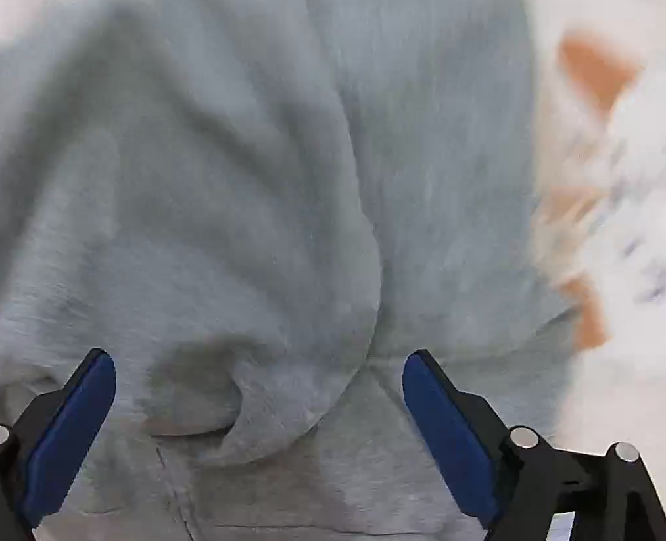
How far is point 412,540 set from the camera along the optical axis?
0.640 feet

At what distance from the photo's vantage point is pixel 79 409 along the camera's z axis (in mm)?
80

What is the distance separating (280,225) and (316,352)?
61mm

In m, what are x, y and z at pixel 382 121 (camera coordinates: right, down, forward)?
(0.023, -0.063, 0.166)

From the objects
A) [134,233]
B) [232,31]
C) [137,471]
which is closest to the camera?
[232,31]

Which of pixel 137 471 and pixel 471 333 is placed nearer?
pixel 471 333

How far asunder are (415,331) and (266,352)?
0.233ft

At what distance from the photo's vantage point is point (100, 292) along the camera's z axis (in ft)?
0.635

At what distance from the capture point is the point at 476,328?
0.172 meters

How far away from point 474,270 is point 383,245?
42 mm

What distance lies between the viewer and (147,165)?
177mm

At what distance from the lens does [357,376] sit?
0.185 meters

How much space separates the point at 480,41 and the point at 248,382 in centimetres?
19.8

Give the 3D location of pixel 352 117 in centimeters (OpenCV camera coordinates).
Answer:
(1.0, -6.6, 16.8)

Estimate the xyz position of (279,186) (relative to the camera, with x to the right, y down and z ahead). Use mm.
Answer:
(-23, -38, 177)

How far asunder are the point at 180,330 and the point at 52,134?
0.126 meters

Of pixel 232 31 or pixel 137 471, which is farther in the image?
pixel 137 471

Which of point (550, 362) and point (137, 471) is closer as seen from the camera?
point (550, 362)

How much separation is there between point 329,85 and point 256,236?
0.077m

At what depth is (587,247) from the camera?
0.170 metres

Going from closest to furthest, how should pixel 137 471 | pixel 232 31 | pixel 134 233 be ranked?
1. pixel 232 31
2. pixel 134 233
3. pixel 137 471

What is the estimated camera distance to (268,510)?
8.33 inches

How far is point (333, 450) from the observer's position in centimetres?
19.6
